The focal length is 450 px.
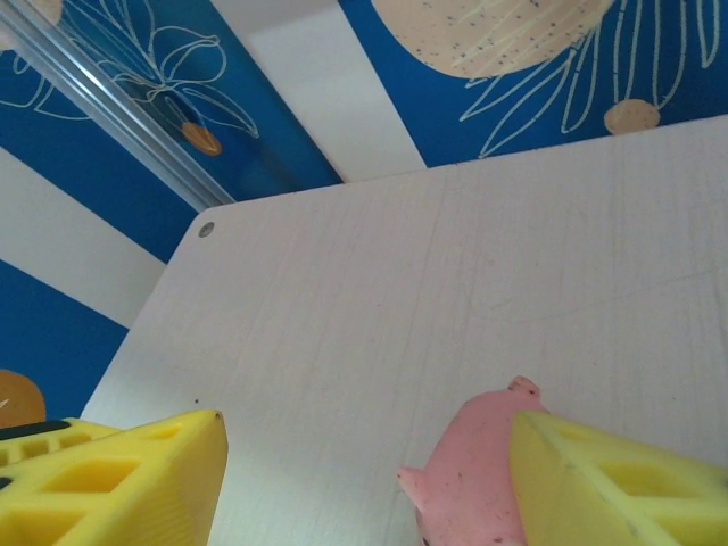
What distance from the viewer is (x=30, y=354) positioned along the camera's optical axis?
54.8 cm

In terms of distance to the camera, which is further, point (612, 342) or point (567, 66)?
point (567, 66)

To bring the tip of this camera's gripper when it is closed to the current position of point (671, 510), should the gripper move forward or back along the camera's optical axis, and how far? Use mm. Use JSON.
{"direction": "back", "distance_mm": 36}

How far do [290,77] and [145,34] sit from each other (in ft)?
0.561

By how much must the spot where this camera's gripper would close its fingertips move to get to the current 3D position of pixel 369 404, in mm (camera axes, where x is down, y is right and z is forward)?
(10, 1, 55)

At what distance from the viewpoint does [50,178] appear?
54.6 centimetres

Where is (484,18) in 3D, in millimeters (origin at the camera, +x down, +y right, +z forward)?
(-176, 85, 308)

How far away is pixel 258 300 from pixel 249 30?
307mm

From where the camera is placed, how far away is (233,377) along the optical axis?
188 millimetres

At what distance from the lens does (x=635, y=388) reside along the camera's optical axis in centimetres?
11.4

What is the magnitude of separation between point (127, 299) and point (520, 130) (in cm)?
55.8

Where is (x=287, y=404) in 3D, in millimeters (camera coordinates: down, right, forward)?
(49, -28, 166)

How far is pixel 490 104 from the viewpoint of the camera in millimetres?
367

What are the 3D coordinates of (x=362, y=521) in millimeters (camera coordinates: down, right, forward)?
(72, 0, 128)

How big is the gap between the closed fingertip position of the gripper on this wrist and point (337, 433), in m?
0.059

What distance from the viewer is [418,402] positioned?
14.1 cm

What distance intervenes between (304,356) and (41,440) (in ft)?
0.321

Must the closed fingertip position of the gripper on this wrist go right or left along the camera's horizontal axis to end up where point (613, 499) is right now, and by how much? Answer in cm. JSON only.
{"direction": "right", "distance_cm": 3.2}

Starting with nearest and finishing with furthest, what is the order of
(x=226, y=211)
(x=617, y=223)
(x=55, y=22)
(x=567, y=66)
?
(x=617, y=223)
(x=226, y=211)
(x=567, y=66)
(x=55, y=22)

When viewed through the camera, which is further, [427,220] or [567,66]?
[567,66]

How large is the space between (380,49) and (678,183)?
28.5cm

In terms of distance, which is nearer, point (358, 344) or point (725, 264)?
point (725, 264)

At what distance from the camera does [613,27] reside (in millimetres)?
280

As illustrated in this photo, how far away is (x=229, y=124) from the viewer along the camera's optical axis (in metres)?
0.543

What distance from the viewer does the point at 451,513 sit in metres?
0.093

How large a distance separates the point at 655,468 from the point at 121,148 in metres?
0.686

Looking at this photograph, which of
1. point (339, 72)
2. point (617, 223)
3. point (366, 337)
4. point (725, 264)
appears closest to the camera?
point (725, 264)
